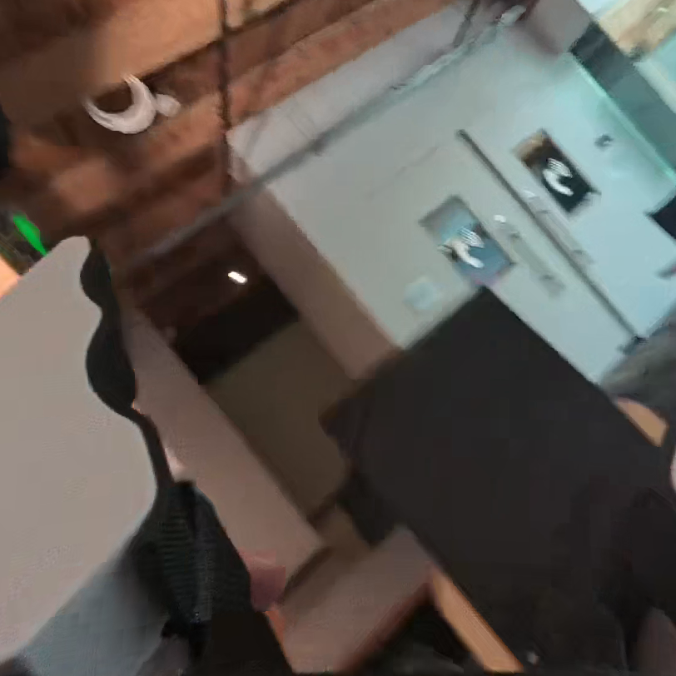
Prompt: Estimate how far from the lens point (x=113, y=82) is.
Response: 326.3 cm

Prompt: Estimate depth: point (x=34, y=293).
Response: 10.9 cm

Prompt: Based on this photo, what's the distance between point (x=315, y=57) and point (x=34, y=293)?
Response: 513.7 cm

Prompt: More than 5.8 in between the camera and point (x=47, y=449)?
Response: no

